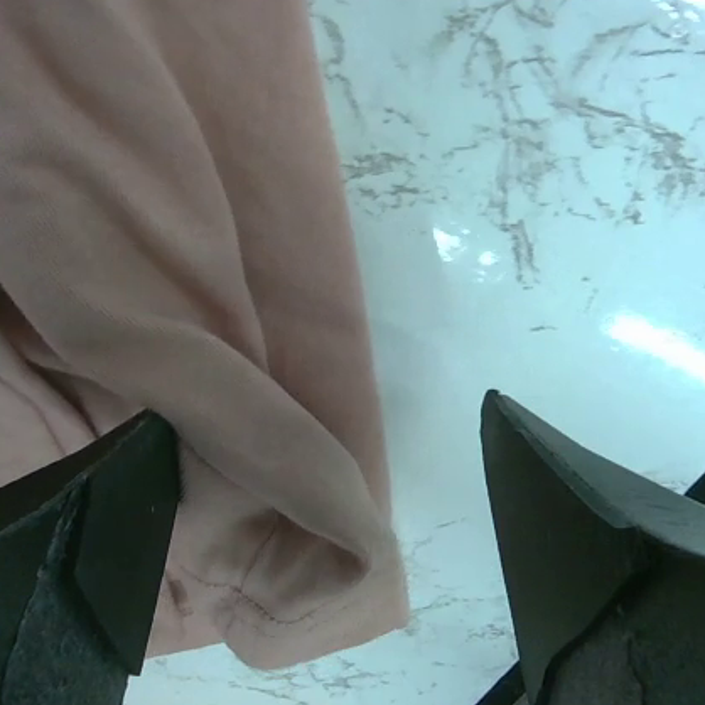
**What's the left-right separation from the fingertips to the pink cloth at (x=68, y=216)?
A. 0.05 m to the right
B. 0.05 m to the left**
B. 0.05 m to the left

**remaining gripper advance to the pink cloth at (x=68, y=216)?**
0.02 m

